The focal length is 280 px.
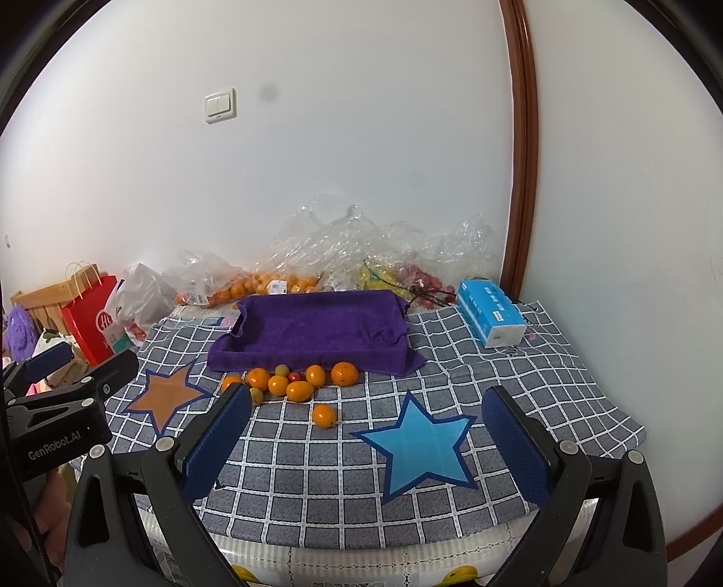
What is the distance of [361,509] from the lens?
0.256 m

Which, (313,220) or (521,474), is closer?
(521,474)

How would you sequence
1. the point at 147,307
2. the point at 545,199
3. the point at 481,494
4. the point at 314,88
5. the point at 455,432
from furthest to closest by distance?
the point at 147,307 > the point at 545,199 > the point at 314,88 > the point at 455,432 > the point at 481,494

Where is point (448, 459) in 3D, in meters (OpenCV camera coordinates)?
(0.104, 0.192, 0.303)

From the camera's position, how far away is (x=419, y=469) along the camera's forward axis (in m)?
0.296

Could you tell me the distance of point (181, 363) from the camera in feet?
1.507

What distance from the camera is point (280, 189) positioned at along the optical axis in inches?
25.24

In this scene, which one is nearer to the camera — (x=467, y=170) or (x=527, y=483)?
(x=527, y=483)

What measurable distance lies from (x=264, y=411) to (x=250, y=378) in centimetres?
6.0

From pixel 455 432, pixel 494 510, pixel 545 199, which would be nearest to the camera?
pixel 494 510

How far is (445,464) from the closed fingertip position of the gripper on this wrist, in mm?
251

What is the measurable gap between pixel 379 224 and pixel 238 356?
18.55 inches

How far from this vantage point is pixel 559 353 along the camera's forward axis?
0.454 meters

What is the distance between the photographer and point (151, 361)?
448 mm

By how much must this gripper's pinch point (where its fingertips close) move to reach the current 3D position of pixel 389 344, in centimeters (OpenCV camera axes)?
(4.2, 3.1, 37.4)

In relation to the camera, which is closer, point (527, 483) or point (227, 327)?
point (527, 483)

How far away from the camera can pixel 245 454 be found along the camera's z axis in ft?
1.010

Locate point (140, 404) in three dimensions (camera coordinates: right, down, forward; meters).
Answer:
(-0.403, 0.173, 0.352)

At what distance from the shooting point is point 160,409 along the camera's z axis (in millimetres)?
355

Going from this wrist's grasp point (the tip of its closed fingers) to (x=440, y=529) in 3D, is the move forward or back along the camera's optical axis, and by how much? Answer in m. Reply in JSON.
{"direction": "forward", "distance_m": 0.097}

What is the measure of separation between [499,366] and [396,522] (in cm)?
29.8

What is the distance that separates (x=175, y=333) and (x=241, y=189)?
0.396 metres

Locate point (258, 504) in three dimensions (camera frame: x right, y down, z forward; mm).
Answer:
(-128, 233, 251)

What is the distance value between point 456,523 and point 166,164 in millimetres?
988

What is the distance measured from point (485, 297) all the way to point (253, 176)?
0.621 m

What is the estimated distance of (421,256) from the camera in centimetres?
65.3

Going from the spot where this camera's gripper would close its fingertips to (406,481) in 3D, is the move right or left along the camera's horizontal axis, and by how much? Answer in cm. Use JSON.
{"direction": "right", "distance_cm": 4.7}
